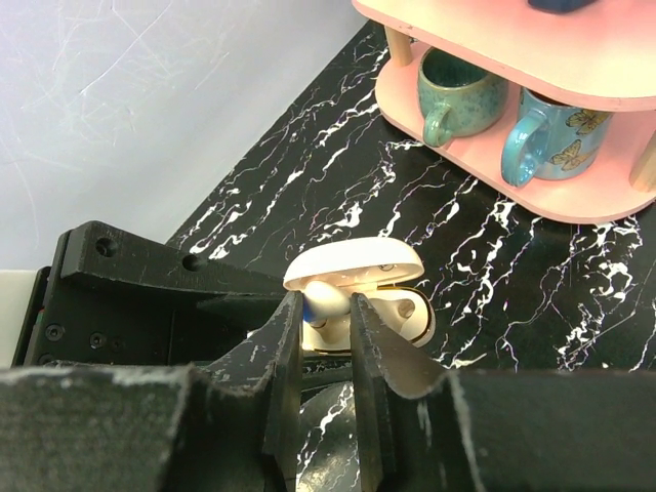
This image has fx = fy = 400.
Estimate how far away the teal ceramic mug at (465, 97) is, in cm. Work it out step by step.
True size ~ 9.9 cm
Opposite edges: (419, 97), (506, 97)
Size in the image = 506 - 419 = 87 px
Distance from the camera = focal length * true size / size in the image = 400 * 9.9 / 87 = 45.5 cm
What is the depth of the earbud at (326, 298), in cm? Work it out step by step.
True size ~ 1.3 cm
Opposite edges: (326, 283), (326, 318)
Size in the image = 318 - 283 = 35 px
Distance from the camera = focal length * true size / size in the image = 400 * 1.3 / 35 = 14.9 cm
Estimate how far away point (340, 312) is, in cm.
14.8
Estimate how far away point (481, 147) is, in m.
0.491
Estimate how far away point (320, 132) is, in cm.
62.9
